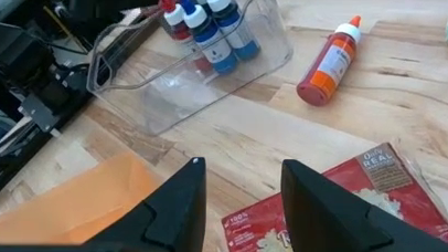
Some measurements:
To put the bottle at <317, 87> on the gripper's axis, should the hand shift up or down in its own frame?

down

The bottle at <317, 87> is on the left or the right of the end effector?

right

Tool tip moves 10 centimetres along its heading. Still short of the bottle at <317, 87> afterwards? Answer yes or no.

yes

